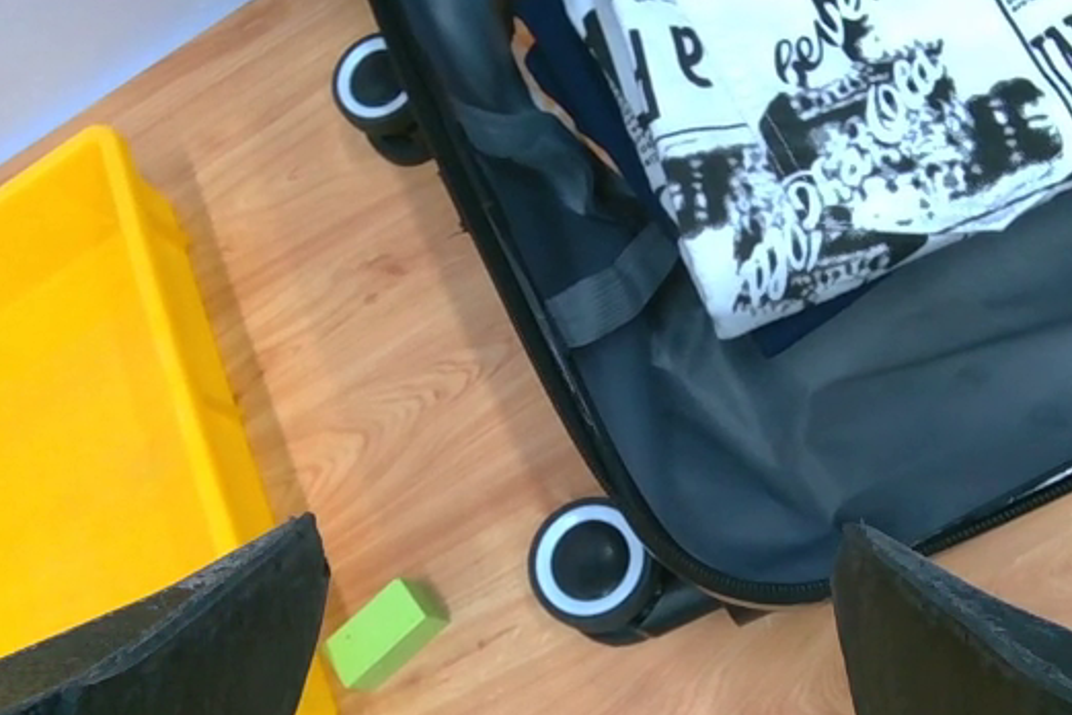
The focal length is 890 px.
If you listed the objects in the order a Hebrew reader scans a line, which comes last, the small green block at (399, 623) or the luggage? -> the small green block
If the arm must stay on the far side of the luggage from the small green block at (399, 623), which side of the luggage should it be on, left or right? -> right
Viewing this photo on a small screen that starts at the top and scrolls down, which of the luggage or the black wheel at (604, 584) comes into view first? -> the luggage
